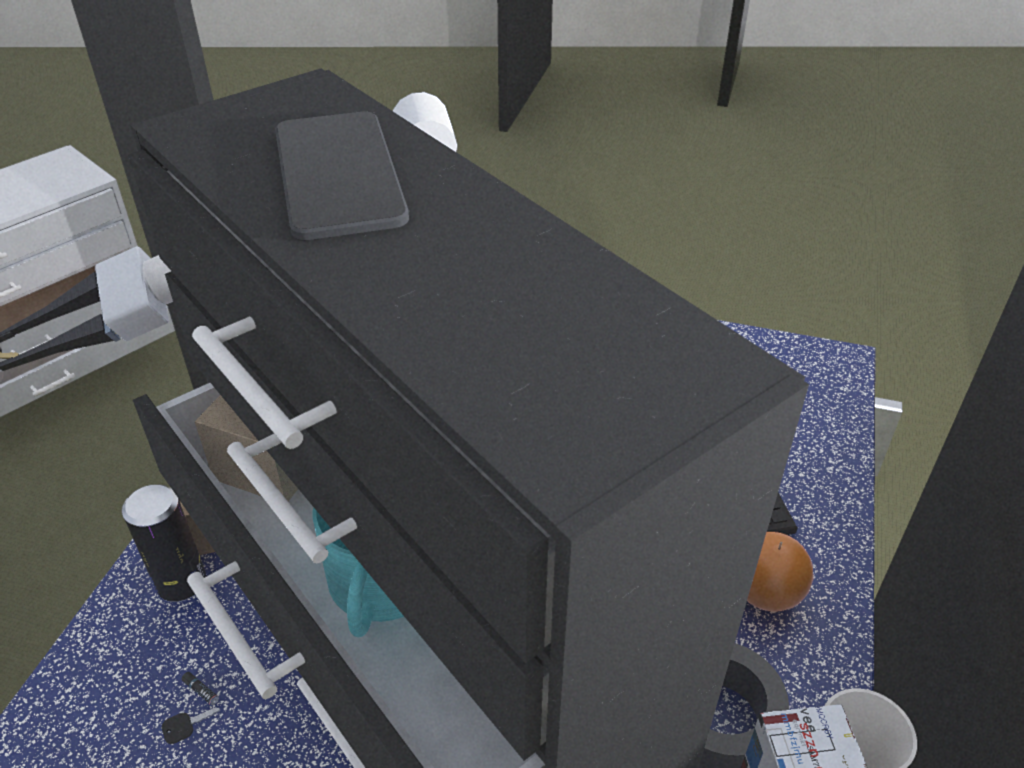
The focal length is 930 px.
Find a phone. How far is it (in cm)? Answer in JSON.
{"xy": [338, 176], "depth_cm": 59.0}
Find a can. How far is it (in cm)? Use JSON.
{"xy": [163, 540], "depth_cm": 91.2}
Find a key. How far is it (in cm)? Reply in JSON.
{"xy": [182, 725], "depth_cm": 87.5}
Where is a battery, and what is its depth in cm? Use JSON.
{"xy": [200, 688], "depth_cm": 89.6}
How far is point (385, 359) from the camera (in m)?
0.470
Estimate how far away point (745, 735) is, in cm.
82.0
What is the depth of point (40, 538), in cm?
211.6
